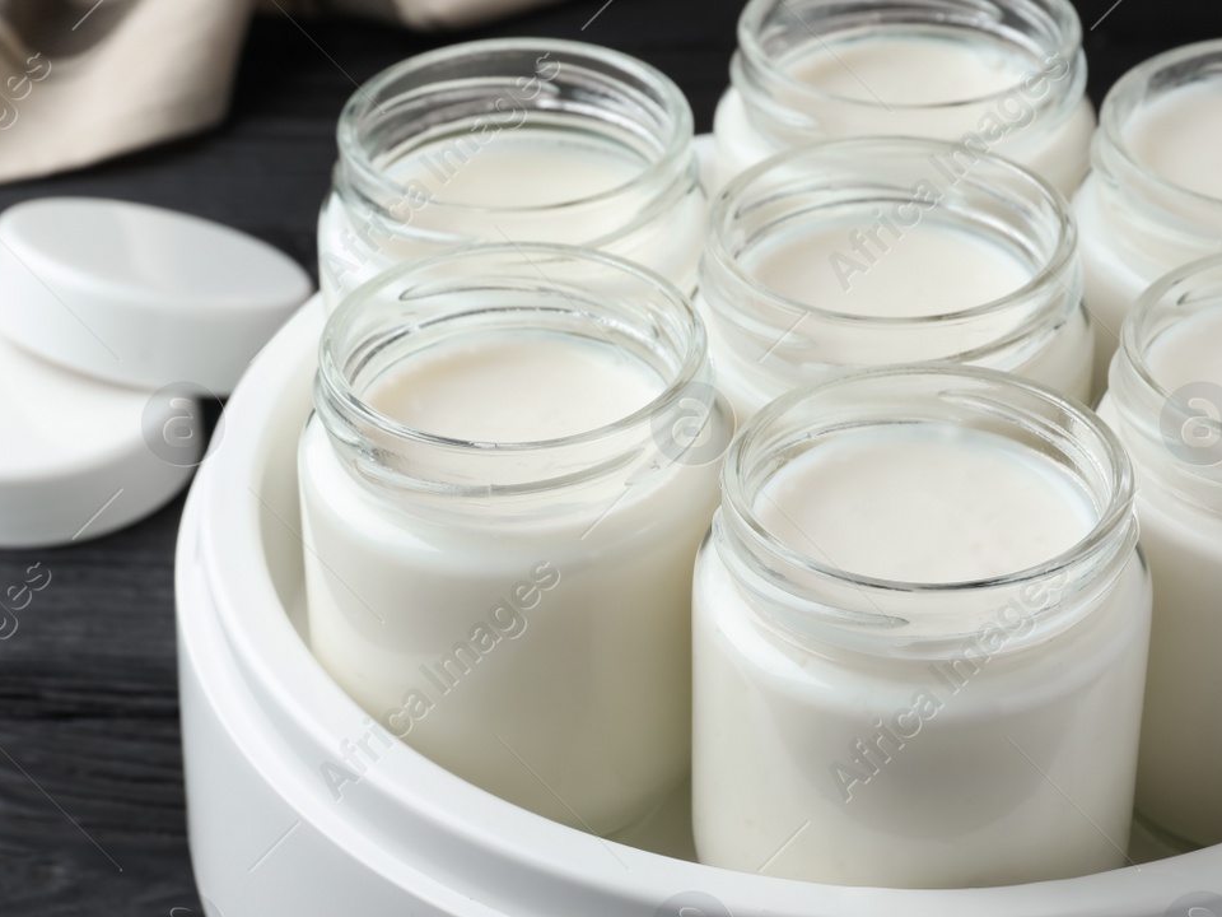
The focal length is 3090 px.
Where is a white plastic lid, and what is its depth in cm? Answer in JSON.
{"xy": [14, 437], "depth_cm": 62.2}
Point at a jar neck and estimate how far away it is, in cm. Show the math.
Position in the image: (933, 604)
Edges: (717, 526), (1132, 513)
Apparent size = √((1132 − 717)² + (526 − 513)²) = 415 px
Physical size ≈ 5.7 cm
Distance from the camera = focal length × physical size ÷ apparent size = 3090 × 5.7 ÷ 415 = 42.4 cm
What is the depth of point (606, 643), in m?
0.458
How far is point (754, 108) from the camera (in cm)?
51.7
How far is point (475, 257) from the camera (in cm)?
47.6
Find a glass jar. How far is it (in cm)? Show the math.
Position in the image: (516, 520)
Edges: (486, 247), (544, 814)
Apparent size = √((544 − 486)² + (814 − 247)²) = 570 px
Physical size ≈ 8.5 cm
Distance from the camera = focal length × physical size ÷ apparent size = 3090 × 8.5 ÷ 570 = 46.1 cm
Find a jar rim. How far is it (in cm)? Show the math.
Position in the image: (957, 396)
Edges: (724, 469), (1128, 465)
Apparent size = √((1128 − 724)² + (469 − 465)²) = 404 px
Physical size ≈ 5.7 cm
Distance from the camera = focal length × physical size ÷ apparent size = 3090 × 5.7 ÷ 404 = 43.6 cm
